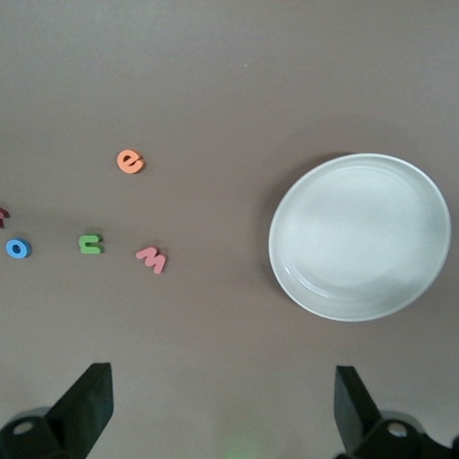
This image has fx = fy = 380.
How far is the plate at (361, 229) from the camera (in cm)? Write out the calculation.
True size ≈ 19.8 cm
Opposite edges: (269, 237), (450, 237)
Size in pixels = 450 − 269 = 181 px
Depth = focal length × true size / size in pixels = 380 × 19.8 / 181 = 41.6 cm
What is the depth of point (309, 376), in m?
0.516
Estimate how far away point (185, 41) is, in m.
0.375
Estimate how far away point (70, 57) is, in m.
0.383
